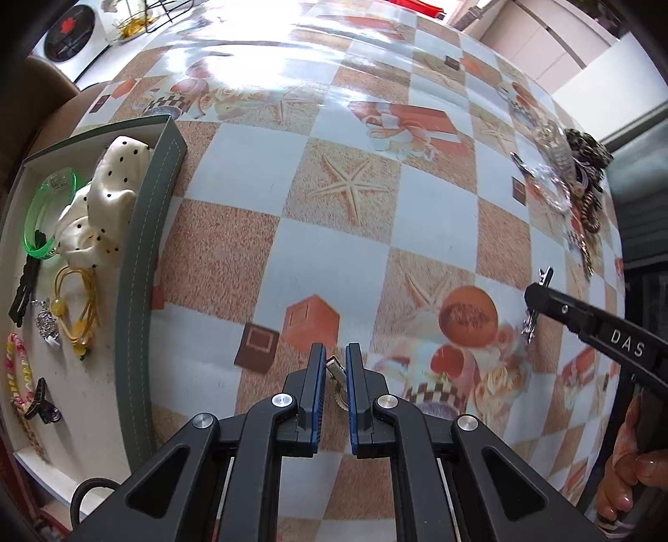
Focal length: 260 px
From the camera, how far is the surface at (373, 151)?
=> around 6.3 inches
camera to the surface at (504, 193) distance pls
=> around 7.0 inches
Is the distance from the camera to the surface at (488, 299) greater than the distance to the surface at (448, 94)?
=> nope
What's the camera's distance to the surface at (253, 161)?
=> around 5.7 inches
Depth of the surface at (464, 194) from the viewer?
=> around 6.6 inches
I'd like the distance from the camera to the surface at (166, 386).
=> around 4.7 inches
